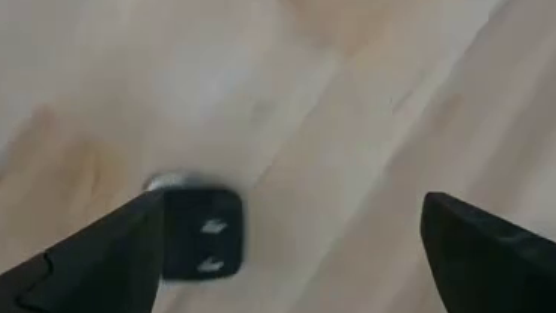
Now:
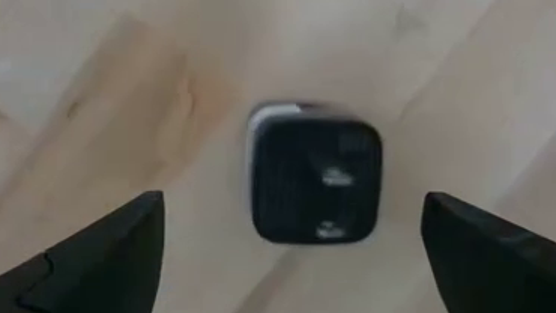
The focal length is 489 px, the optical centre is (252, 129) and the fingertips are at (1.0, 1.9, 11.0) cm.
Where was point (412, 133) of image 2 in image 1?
[266, 195]
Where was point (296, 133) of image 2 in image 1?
[182, 195]
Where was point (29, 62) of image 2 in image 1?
out of view
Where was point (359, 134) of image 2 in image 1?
[227, 196]
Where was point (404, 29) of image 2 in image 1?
[258, 116]
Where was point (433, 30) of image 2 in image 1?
[277, 117]
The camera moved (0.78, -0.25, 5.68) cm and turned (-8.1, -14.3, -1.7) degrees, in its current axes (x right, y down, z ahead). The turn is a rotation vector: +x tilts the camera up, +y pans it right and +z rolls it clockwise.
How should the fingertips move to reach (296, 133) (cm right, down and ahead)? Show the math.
Match in image 1: (182, 195)
Lens distortion: small
Corrected for the turn = (182, 195) rotated by (8.1, 14.3, 1.7) degrees = (304, 125)
Parallax in x = 304 − 296 = 8 px, too small to triangulate
Depth ≈ 16.0 cm
Right of the camera = (x − centre x) × depth ÷ focal length = (296 − 252) × 16.0 ÷ 489 = 1.4 cm
Down from the camera = (y − centre y) × depth ÷ focal length = (133 − 129) × 16.0 ÷ 489 = 0.1 cm
From the fingertips = (right, down, depth) − fingertips = (1.4, 0.1, 16.0) − (1.0, 1.9, 11.0) = (0.4, -1.8, 5.0) cm
Would the fingertips close on that exact spot? no
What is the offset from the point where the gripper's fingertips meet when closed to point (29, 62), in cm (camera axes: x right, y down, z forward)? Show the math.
Match in image 1: out of view, so can't triangulate
Depth ≈ 17.8 cm
Right of the camera = (x − centre x) × depth ÷ focal length = (29 − 252) × 17.8 ÷ 489 = -8.1 cm
Down from the camera = (y − centre y) × depth ÷ focal length = (62 − 129) × 17.8 ÷ 489 = -2.4 cm
From the fingertips = (right, down, depth) − fingertips = (-8.1, -2.4, 17.8) − (1.0, 1.9, 11.0) = (-9.1, -4.3, 6.8) cm
Would the fingertips close on that exact spot? no
